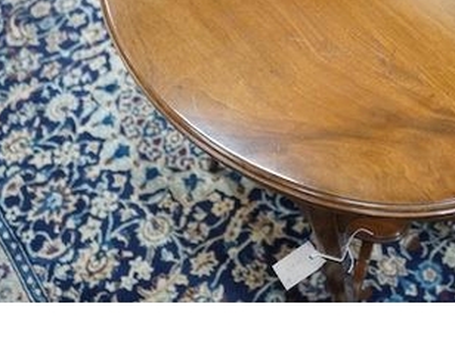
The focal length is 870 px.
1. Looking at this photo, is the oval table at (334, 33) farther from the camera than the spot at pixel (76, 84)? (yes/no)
no
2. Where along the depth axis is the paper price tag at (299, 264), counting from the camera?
roughly 4.1ft
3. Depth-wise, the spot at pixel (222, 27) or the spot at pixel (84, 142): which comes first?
the spot at pixel (222, 27)
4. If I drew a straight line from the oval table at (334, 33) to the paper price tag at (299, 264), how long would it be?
roughly 1.1ft
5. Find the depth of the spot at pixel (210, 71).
roughly 3.7ft
